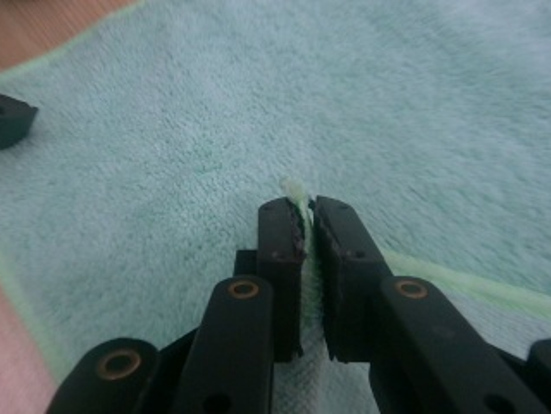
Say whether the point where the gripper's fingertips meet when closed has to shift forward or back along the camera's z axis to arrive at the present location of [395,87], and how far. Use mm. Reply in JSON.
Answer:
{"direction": "forward", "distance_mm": 26}

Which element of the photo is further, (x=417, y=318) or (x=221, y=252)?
(x=221, y=252)

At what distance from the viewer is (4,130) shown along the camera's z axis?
0.13 metres

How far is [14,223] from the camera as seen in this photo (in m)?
0.13

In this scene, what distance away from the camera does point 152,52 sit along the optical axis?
152mm

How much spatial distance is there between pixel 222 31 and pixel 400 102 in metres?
0.08

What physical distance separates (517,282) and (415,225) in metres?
0.03

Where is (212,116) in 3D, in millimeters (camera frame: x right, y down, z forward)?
(-22, -32, 132)

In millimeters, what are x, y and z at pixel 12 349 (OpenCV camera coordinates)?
(-83, 45, 116)

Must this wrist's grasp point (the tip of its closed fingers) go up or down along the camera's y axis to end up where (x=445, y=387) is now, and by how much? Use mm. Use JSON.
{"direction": "down", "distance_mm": 16}

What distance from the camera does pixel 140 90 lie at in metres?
0.14

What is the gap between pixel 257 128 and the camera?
0.13 metres

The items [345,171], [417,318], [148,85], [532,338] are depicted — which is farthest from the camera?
[148,85]

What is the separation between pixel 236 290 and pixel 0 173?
0.389 feet

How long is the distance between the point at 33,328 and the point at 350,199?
105 mm

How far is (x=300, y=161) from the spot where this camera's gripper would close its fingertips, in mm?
23

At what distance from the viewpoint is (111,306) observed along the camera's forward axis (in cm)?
9.6

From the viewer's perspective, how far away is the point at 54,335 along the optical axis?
0.10 meters

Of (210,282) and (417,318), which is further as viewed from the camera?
(210,282)

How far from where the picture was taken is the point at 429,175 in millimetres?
119

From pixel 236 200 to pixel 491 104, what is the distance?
9.8 cm

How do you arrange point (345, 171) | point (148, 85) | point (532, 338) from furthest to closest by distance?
point (148, 85) → point (345, 171) → point (532, 338)

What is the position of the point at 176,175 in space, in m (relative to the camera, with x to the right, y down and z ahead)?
(-0.031, -0.010, 0.118)

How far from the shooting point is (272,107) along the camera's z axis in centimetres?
13.4

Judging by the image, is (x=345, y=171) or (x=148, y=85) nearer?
(x=345, y=171)

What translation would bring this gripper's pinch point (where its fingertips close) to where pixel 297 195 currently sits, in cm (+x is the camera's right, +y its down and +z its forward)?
(-0.1, -1.0, 0.1)

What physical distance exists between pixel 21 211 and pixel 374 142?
0.12 metres
